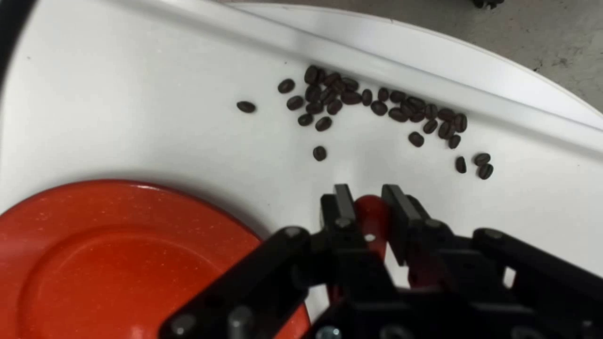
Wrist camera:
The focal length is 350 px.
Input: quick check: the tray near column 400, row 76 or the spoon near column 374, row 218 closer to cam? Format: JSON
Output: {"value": "spoon"}
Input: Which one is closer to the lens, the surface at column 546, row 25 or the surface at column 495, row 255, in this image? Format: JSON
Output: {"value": "surface at column 495, row 255"}
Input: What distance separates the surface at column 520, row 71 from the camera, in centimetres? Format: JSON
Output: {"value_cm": 22.3}
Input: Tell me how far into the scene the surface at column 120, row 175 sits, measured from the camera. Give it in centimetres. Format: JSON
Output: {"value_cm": 23.0}
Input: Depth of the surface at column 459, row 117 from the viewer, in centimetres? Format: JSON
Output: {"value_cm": 21.8}
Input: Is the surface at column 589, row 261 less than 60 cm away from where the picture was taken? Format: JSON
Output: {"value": true}
